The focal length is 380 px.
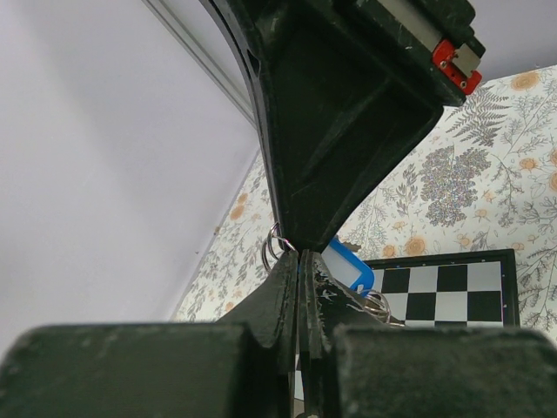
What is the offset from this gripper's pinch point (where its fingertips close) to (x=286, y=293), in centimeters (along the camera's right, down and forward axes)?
(-0.8, 0.2, -5.2)

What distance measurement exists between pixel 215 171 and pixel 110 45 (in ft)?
1.045

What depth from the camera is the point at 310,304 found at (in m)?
0.089

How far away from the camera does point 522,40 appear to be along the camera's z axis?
556 millimetres

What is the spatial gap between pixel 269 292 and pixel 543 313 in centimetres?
39.6

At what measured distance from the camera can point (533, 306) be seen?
37.5 centimetres

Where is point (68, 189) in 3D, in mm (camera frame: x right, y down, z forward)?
(-352, -33, 658)

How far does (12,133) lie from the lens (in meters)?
0.607

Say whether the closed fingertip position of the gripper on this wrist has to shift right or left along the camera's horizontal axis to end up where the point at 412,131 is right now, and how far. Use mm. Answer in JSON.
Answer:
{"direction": "right", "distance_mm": 37}

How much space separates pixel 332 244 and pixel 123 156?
0.661 meters

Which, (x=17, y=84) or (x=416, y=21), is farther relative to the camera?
(x=17, y=84)

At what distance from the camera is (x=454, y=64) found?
4.29 inches

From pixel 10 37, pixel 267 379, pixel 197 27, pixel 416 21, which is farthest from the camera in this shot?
pixel 197 27

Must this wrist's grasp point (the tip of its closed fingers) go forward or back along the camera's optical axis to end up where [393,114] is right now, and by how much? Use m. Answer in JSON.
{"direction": "back", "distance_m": 0.019}

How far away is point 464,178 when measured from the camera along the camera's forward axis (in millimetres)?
525

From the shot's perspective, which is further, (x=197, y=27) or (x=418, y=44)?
(x=197, y=27)

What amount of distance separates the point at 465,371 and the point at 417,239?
1.699ft

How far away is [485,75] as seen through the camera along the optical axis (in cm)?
62.3

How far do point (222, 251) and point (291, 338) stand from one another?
73.3 centimetres

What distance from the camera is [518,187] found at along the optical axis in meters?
0.465

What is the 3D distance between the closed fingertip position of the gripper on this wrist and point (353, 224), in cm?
47.1

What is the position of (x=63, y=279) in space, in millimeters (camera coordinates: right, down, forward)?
(-355, 116, 646)

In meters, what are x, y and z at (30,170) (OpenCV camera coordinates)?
(-0.390, -0.061, 0.621)

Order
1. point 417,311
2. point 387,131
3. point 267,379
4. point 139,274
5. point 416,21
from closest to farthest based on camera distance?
1. point 267,379
2. point 416,21
3. point 387,131
4. point 417,311
5. point 139,274

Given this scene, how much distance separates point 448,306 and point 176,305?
1.822ft

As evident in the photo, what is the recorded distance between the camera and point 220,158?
89.5 centimetres

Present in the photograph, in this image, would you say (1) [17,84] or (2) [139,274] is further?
(2) [139,274]
